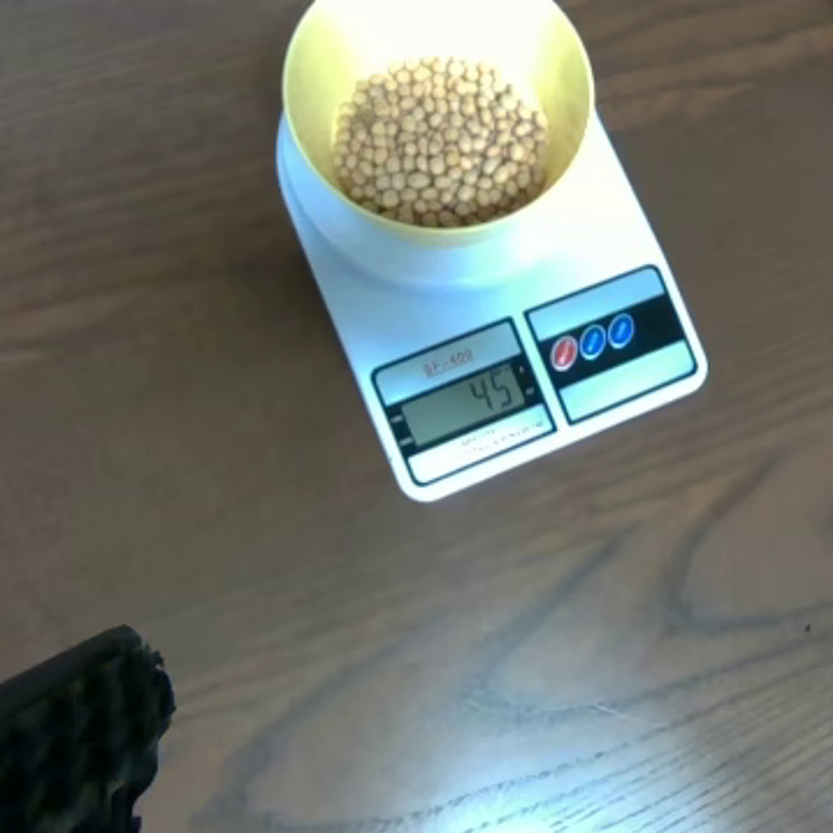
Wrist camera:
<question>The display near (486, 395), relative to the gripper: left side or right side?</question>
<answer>Confirmed: left.</answer>
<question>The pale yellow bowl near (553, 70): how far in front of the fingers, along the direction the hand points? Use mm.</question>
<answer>Still 275 millimeters.</answer>
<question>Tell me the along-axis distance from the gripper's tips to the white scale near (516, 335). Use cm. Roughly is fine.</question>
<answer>Something like 25 centimeters.</answer>
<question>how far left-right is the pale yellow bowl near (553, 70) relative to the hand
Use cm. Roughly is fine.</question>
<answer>Should be 1 centimeter to the right.</answer>
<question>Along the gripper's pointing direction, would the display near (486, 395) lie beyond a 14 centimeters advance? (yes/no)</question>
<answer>Yes</answer>
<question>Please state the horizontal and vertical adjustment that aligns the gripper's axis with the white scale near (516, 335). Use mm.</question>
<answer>Move the gripper 4 millimeters to the left and 42 millimeters down.</answer>
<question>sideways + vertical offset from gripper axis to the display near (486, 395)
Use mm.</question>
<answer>The alignment correction needed for the display near (486, 395) in the tool frame is 17 millimeters to the left and 64 millimeters down.</answer>
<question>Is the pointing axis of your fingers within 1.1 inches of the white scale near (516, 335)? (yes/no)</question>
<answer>No</answer>
